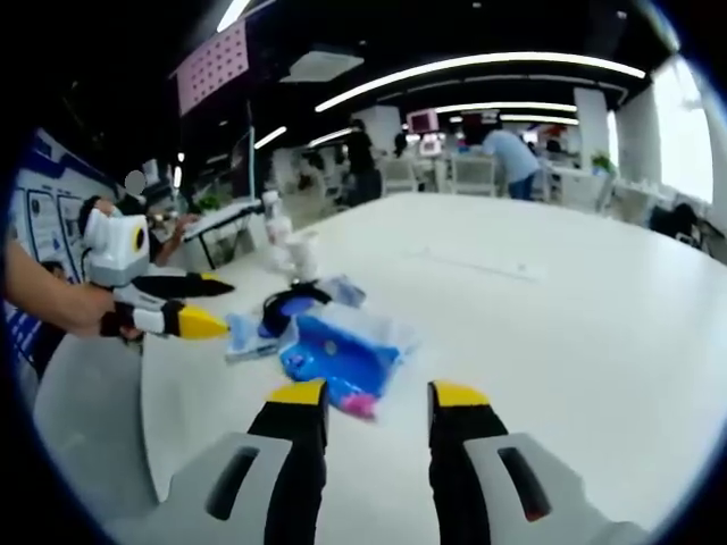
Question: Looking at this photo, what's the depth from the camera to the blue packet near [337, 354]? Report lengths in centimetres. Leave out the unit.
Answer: 24.4

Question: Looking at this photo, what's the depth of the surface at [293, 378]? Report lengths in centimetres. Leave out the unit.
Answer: 24.2

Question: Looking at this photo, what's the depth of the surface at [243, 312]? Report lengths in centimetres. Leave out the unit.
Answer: 38.2

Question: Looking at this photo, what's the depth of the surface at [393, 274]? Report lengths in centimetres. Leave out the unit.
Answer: 42.3

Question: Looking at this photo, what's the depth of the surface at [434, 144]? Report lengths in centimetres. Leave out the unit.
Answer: 312.7

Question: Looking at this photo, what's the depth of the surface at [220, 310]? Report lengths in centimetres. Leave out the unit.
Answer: 40.1

